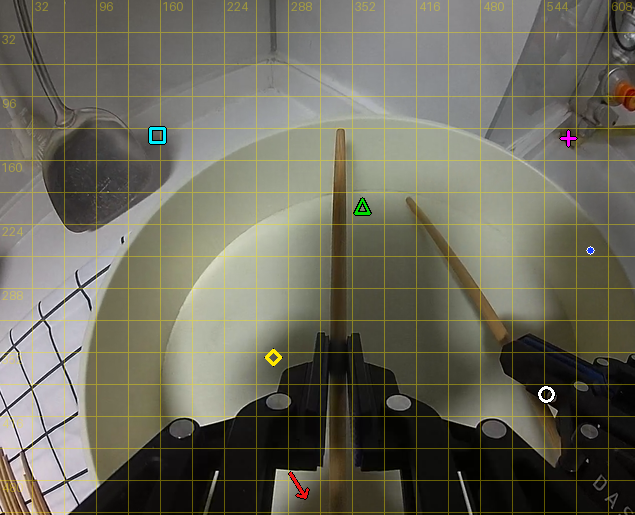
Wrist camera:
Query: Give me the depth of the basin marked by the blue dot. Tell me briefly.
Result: 0.139 metres.
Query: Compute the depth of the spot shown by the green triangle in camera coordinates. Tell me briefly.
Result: Roughly 0.202 metres from the viewpoint.
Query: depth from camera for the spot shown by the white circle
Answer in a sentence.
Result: The camera is 0.093 metres from the spot shown by the white circle.
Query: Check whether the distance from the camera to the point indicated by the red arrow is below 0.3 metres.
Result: Yep
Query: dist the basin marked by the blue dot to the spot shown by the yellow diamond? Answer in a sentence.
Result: The distance is about 0.203 metres.
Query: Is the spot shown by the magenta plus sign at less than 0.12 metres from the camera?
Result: Nope
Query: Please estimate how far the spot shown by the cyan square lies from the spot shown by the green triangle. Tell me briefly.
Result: About 0.236 metres apart.
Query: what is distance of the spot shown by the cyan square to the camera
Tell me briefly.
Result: About 0.278 metres from the camera.
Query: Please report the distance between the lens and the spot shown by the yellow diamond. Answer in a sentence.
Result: I'd estimate 0.154 metres.
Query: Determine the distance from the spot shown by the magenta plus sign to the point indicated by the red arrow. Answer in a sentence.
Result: It's about 0.492 metres.
